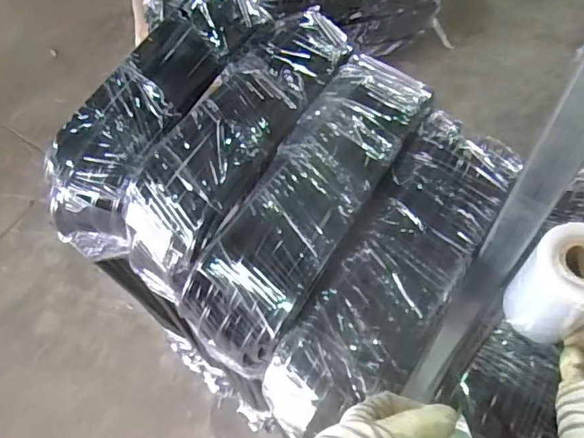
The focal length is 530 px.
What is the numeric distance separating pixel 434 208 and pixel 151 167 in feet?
0.91

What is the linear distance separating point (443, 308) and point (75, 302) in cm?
120.2

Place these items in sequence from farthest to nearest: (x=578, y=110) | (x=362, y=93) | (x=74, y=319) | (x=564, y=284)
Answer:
1. (x=578, y=110)
2. (x=74, y=319)
3. (x=362, y=93)
4. (x=564, y=284)

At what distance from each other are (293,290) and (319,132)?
0.545ft

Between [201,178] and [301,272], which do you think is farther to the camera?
[201,178]

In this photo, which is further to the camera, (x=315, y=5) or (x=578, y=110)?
(x=578, y=110)

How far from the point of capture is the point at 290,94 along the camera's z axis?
1.851 ft

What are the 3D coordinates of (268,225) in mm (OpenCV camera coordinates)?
(-22, 5, 485)

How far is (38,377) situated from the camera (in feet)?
4.19

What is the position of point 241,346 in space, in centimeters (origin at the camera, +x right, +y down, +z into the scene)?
(-4.6, 11.5, 48.4)

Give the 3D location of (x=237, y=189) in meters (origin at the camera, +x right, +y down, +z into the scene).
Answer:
(-0.053, -0.029, 0.517)

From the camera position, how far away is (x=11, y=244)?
152.0 centimetres

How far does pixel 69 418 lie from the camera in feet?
4.10

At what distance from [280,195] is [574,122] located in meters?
1.41

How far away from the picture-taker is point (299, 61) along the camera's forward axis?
587 mm

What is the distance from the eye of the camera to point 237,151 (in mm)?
533

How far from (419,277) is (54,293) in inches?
47.98

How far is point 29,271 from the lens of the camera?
1.45m

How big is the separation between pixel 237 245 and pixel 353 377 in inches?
6.10

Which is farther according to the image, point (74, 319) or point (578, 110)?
point (578, 110)

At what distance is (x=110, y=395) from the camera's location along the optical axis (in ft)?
4.18

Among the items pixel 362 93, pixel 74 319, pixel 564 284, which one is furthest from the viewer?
pixel 74 319

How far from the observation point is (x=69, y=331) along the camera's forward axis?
4.520 ft
